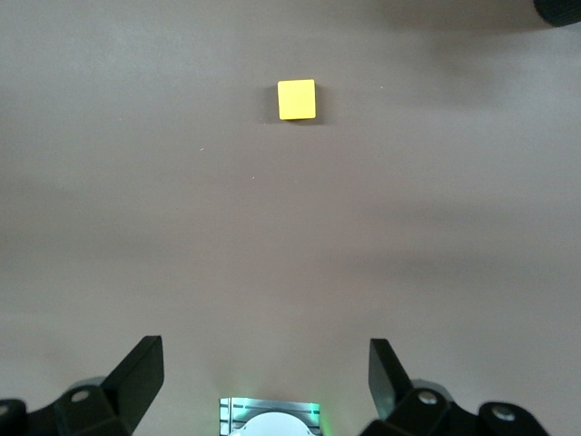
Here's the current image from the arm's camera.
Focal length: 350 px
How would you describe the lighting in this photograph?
The lighting is soft and diffuse, with faint shadows.
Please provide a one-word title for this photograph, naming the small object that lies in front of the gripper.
Cube
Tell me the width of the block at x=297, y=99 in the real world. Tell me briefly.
About 5.0 cm, judging by the image.
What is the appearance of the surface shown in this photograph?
The surface is plain, smooth and greyish-beige.
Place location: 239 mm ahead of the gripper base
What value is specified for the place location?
239 mm
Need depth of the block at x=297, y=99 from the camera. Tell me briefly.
Looks like 47.3 cm.
